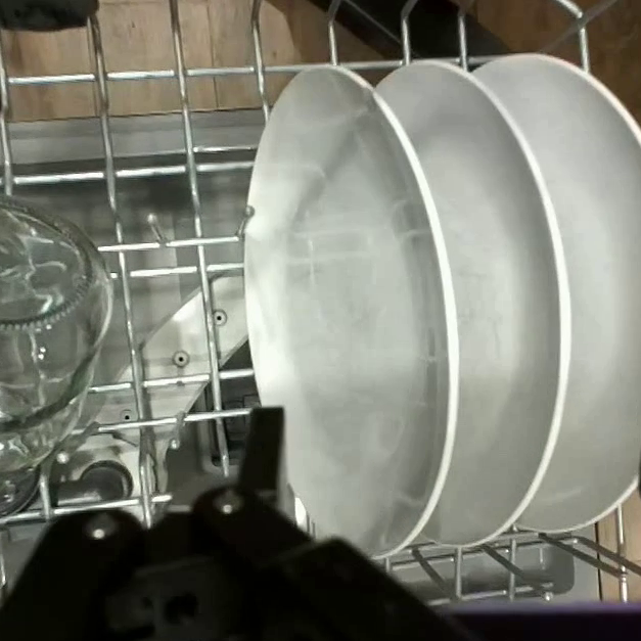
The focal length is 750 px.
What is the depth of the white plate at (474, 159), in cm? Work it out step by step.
Physical span ≈ 16.3 cm
Edge pixels: (459, 68), (507, 527)
Span in pixels = √((507 − 459)² + (527 − 68)²) = 462 px
Depth = focal length × physical span / span in pixels = 750 × 16.3 / 462 = 26.5 cm
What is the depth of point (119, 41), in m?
0.935
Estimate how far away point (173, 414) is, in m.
0.418
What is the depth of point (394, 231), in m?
0.259
